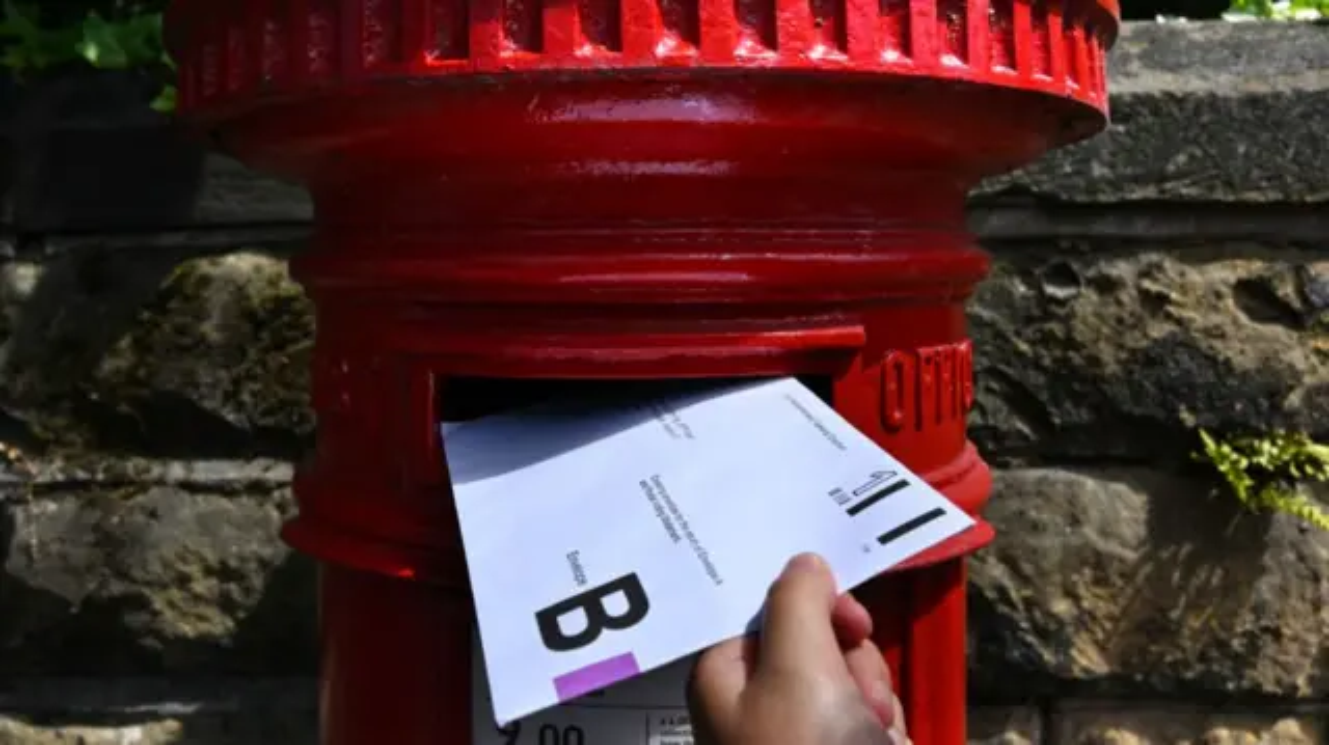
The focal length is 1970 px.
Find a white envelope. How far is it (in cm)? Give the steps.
Position in the image: (661, 528)
Edges: (470, 573), (906, 470)
Span in pixels = √((906 − 470)² + (573 − 470)²) = 448 px
Physical span ≈ 19.5 cm
Distance = focal length × physical span / span in pixels = 1970 × 19.5 / 448 = 85.7 cm
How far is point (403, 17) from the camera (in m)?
0.835
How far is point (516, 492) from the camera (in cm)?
88.5
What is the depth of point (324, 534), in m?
0.977
